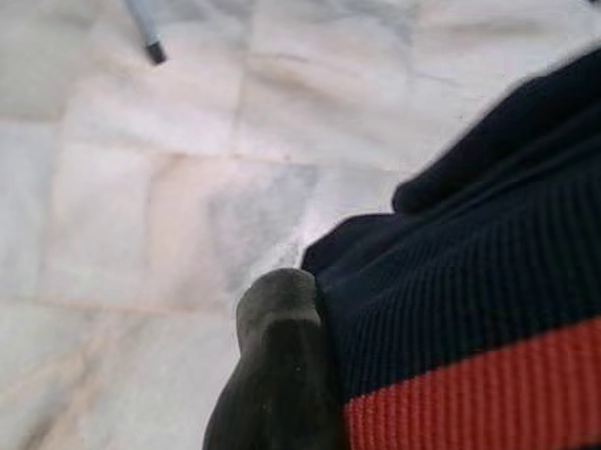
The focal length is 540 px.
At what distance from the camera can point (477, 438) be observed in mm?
58

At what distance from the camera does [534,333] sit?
62mm

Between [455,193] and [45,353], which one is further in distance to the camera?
[45,353]

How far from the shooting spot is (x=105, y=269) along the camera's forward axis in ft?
2.467

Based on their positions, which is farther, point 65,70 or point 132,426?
point 65,70

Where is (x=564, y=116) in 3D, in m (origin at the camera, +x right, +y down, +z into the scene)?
(0.035, -0.014, 0.074)

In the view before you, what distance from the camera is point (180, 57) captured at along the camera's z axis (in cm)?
89.1

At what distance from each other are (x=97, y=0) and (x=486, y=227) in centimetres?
100.4

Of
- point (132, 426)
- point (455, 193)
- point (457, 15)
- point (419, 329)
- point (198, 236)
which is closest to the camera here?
point (419, 329)

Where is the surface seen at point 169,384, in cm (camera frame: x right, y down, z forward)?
(-17.5, 21.4, 70.2)

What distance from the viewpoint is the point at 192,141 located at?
0.838 metres

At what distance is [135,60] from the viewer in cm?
88.1

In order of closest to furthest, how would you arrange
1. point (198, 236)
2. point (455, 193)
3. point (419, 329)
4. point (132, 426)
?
point (419, 329) → point (455, 193) → point (132, 426) → point (198, 236)

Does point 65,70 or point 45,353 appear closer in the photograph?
point 45,353

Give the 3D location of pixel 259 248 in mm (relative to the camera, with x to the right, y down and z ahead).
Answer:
(-60, 36, 782)

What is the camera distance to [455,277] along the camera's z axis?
2.51 inches

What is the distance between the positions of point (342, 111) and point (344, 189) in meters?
0.139

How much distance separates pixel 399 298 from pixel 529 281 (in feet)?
0.049

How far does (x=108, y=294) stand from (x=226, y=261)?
0.561 ft

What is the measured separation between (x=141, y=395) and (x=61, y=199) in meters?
0.316

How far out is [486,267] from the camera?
6.3 centimetres

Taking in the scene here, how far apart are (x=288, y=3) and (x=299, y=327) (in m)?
0.970

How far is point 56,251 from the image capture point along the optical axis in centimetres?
75.7
